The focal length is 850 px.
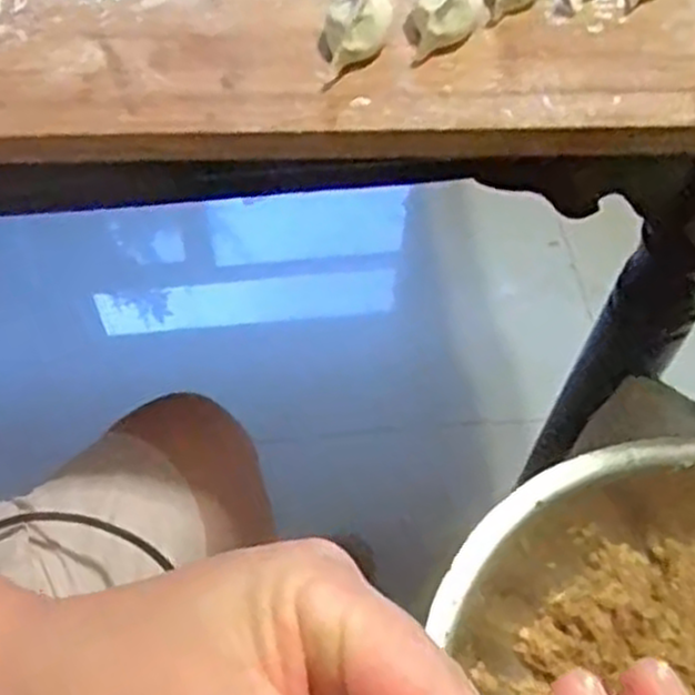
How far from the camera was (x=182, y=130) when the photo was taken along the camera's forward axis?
0.366 m

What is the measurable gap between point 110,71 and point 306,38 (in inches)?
3.59

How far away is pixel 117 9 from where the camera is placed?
40.6 centimetres

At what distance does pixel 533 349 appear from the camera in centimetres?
133.2

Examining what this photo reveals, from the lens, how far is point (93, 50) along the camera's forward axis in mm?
388

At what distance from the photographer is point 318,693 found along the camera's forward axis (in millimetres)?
181

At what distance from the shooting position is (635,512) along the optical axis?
55.9cm

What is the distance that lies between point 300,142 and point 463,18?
0.092 metres

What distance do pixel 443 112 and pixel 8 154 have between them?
193mm

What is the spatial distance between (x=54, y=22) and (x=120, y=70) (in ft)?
0.162

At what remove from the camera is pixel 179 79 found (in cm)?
38.0

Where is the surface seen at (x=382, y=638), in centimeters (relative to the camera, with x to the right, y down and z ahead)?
(0.6, 6.1, 17.9)

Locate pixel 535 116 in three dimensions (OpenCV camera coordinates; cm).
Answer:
(7.7, -9.8, 37.4)

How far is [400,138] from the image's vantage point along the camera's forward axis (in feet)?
1.218

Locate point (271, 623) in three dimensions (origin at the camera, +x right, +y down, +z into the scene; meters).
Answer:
(-0.017, 0.060, 0.182)

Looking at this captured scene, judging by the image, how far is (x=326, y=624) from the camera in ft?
0.600
